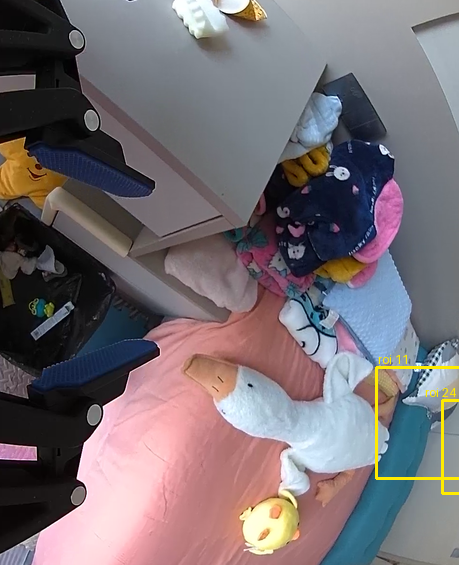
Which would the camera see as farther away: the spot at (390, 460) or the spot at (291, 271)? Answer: The spot at (390, 460).
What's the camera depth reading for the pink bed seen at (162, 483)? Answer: 53.7 cm.
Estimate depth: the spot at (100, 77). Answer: 20.0 cm.
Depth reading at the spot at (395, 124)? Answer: 53.7 cm.
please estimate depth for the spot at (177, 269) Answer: 59.3 cm.
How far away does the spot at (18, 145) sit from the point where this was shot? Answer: 62.8 cm.
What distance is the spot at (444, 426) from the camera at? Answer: 176.5 cm.
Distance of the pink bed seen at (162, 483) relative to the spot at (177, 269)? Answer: 48.7 cm.
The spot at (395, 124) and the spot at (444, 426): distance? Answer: 246.8 cm.
